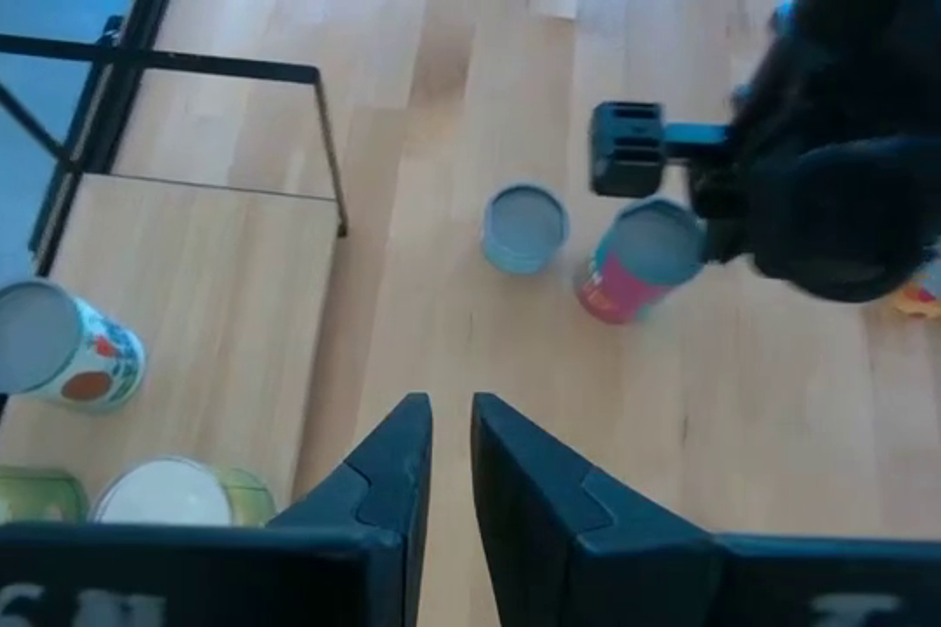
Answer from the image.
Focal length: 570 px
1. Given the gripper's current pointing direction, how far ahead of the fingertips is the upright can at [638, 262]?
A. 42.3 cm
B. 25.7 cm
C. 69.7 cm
B.
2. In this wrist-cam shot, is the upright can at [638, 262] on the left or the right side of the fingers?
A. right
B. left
A.
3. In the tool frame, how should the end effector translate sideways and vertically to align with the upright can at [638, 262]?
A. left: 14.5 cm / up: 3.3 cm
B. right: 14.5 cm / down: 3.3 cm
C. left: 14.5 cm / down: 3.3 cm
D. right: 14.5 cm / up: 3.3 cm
B.
